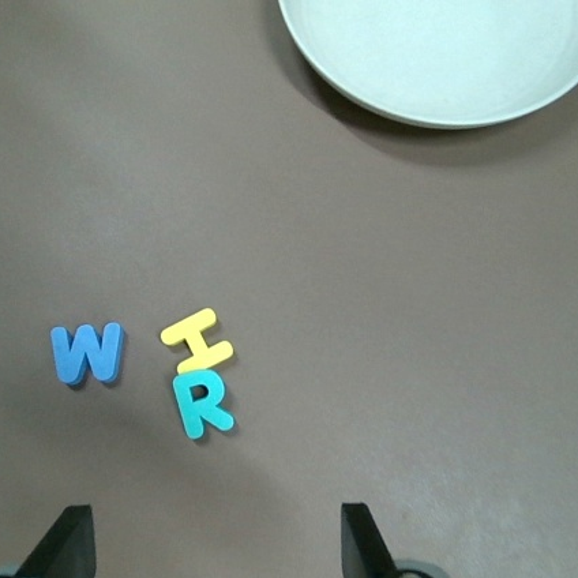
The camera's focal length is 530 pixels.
The approach depth from the fingertips to the cream plate near x=454, y=55 is about 18.0 cm.
The TCP must translate sideways to align with the cream plate near x=454, y=55, by 13.6 cm to the right.
